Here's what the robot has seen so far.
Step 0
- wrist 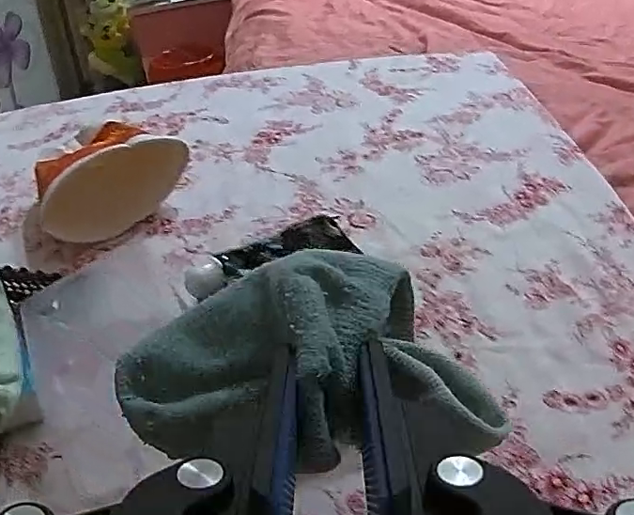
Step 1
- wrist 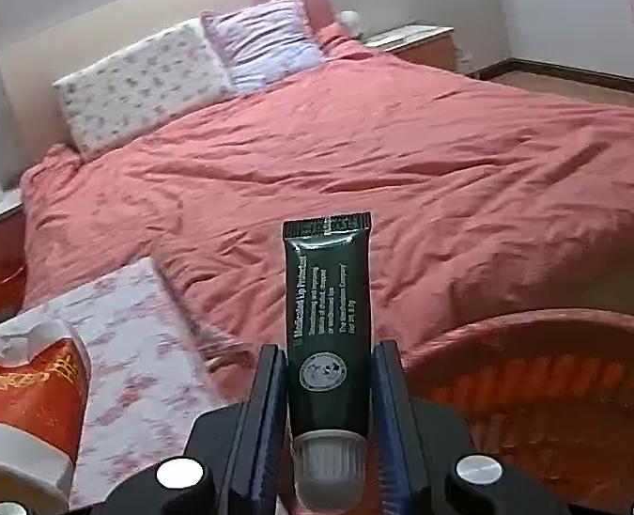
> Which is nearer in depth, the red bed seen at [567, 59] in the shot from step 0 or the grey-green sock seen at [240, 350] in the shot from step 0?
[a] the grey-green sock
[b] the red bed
[a] the grey-green sock
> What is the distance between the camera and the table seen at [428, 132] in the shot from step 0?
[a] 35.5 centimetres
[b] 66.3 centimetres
[a] 35.5 centimetres
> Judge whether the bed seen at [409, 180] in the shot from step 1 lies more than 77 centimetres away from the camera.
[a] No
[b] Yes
[b] Yes
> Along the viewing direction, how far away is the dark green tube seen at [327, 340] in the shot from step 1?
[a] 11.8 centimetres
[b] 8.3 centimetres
[a] 11.8 centimetres
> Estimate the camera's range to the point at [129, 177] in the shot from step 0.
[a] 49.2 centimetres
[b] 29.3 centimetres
[b] 29.3 centimetres
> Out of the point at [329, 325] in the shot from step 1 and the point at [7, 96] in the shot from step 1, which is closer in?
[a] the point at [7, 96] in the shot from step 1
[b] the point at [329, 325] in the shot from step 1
[b] the point at [329, 325] in the shot from step 1
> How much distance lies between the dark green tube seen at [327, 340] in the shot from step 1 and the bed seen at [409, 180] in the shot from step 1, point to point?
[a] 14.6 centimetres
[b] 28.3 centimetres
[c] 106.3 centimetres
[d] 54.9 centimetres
[c] 106.3 centimetres
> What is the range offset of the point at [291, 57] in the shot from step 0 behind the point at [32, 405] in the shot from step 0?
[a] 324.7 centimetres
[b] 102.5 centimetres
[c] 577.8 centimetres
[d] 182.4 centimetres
[b] 102.5 centimetres
